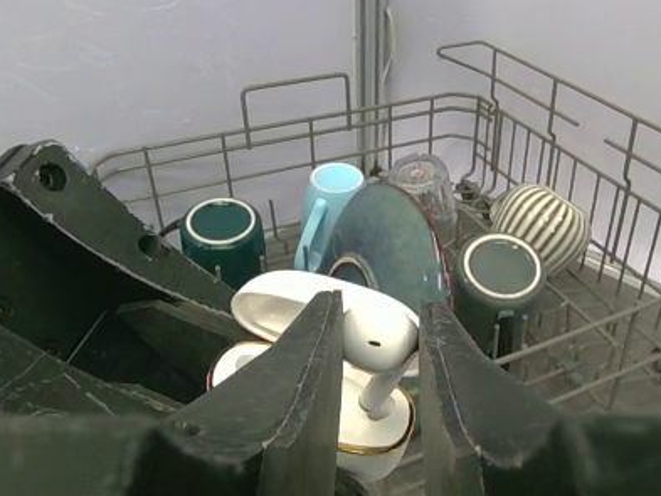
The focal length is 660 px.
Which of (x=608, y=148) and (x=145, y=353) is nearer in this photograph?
(x=145, y=353)

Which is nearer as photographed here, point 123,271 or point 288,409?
point 288,409

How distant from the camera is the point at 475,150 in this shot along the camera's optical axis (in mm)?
877

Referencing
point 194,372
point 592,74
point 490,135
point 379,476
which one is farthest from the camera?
point 490,135

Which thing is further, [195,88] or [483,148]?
[483,148]

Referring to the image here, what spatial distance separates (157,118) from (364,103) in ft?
1.090

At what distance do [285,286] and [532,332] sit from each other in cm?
54.5

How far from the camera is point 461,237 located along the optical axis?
773mm

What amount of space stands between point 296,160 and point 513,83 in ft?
0.997

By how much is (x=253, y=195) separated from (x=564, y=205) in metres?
0.404

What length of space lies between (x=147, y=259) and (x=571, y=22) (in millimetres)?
678

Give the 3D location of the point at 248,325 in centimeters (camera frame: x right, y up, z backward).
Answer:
(-2.1, -2.0, -17.6)

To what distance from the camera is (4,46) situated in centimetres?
62.4

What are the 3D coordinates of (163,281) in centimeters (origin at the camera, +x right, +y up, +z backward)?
(-4.6, -0.9, -18.8)

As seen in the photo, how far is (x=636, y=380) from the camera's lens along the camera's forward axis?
0.636 metres

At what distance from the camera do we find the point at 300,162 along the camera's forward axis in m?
0.903

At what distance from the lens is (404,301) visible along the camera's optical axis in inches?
18.13

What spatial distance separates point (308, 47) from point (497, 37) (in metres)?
0.245

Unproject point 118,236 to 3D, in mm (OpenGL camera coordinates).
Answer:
(-58, 3, -189)

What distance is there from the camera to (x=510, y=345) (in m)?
0.586

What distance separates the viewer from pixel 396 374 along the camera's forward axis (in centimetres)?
14.9

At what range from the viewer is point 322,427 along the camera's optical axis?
11.4 centimetres

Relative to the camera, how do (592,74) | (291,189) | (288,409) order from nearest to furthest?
(288,409) < (592,74) < (291,189)
